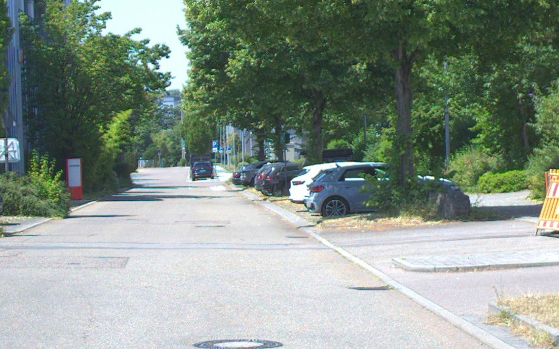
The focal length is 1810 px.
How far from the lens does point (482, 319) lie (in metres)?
18.1

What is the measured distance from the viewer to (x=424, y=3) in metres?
39.5

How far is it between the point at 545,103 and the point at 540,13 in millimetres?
19948

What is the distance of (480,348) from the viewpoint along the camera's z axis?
15642 mm

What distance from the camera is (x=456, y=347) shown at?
15794mm

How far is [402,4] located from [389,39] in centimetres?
334

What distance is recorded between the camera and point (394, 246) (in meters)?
33.1

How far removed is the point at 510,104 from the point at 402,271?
34.5 m

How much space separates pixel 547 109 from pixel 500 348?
1798 inches

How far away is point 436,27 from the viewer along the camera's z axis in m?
40.0

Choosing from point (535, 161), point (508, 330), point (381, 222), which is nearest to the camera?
point (508, 330)

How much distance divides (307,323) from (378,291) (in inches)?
193

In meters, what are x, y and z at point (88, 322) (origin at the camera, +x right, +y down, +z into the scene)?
(-1.99, 1.54, 18.79)

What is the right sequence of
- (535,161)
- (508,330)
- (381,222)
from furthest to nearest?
(535,161) → (381,222) → (508,330)

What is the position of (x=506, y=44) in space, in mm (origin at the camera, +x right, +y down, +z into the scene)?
(5383, -3075, 42926)

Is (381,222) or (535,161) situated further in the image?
(535,161)

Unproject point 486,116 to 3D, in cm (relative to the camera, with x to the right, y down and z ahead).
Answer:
(844, -233, 7374)

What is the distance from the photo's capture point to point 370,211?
150 feet

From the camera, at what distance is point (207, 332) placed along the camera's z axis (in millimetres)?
17513

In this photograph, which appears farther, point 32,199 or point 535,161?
point 535,161

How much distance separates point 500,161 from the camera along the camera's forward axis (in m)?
63.3

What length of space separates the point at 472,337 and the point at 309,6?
2440 centimetres
